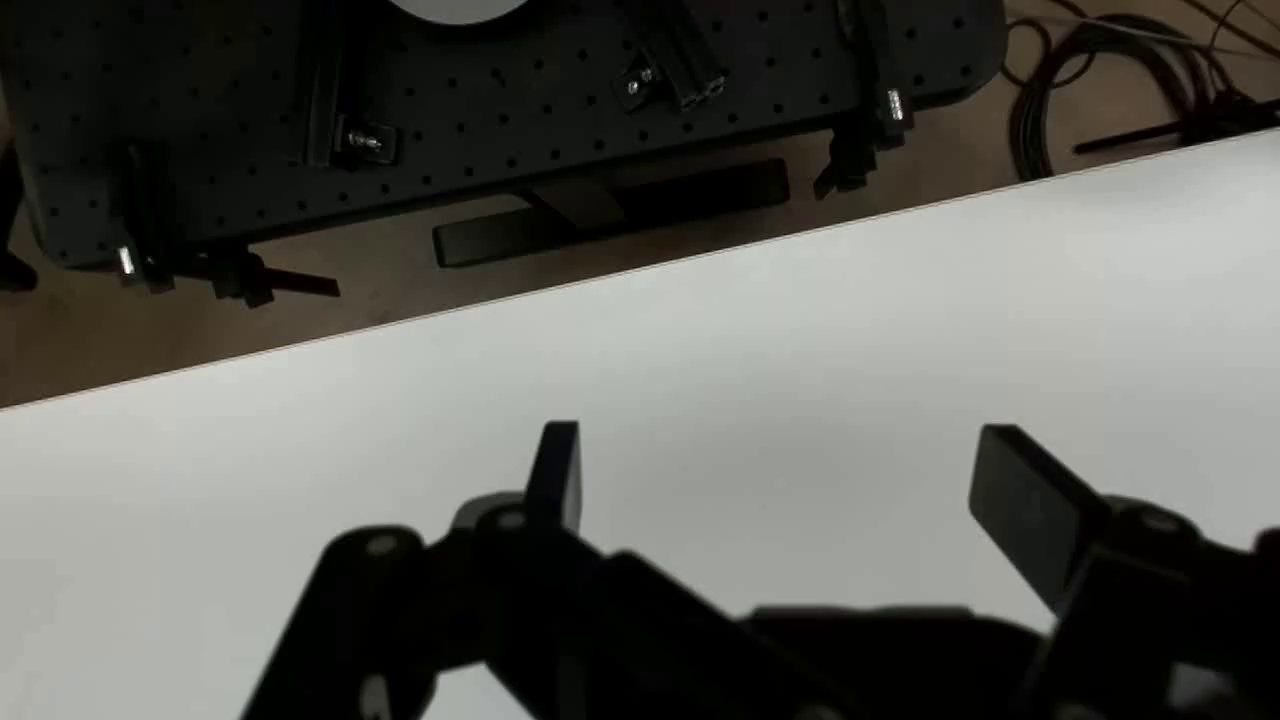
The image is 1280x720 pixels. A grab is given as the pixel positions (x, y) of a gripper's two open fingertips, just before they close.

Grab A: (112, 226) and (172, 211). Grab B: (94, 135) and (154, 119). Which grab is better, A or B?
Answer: A

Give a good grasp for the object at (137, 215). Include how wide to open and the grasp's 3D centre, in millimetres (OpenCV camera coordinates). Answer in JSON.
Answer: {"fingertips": [[93, 206], [206, 257]], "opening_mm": 90, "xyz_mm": [-342, -91, 508]}

